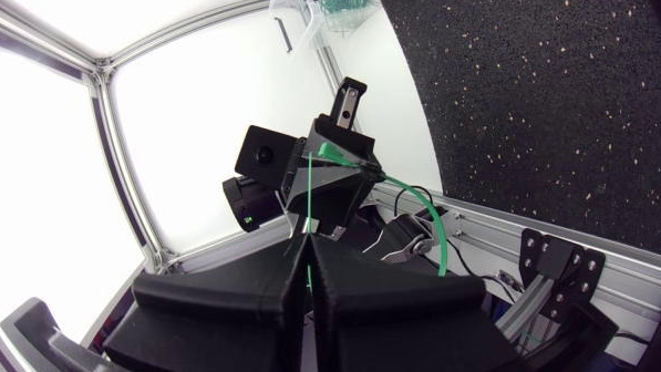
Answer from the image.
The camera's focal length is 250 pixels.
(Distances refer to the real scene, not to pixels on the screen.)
distance from pixel x=237, y=48 to pixel x=429, y=255 is roughly eighty-seven centimetres
Between pixel x=206, y=23 and pixel x=105, y=235, the one that comes first in depth is pixel x=105, y=235.
The z-distance from the camera to pixel x=156, y=39 is fifty-five centimetres.
Measured from the camera, pixel x=227, y=4 is sixty-one centimetres away.
Seen from the camera, pixel x=134, y=51 lies at a depth of fifty-three centimetres.
The distance of pixel x=134, y=51 from pixel x=227, y=4 is about thirty-four centimetres.
Taking depth into account, pixel x=206, y=23 and pixel x=156, y=39 are seventeen centimetres apart.
